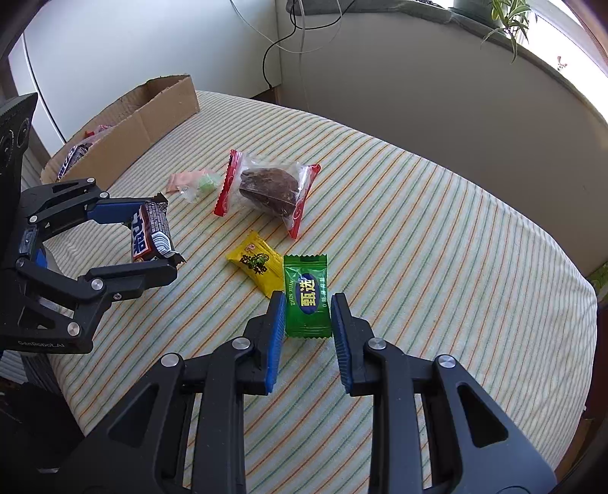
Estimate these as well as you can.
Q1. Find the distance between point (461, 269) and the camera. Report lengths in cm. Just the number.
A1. 14.8

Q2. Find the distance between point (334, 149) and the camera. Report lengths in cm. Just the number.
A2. 22.3

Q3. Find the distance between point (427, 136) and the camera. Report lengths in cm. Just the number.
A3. 46.0

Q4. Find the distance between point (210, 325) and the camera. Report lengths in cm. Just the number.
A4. 13.6

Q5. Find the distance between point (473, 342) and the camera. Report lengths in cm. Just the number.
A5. 11.9

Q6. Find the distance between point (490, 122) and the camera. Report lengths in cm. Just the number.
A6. 33.2

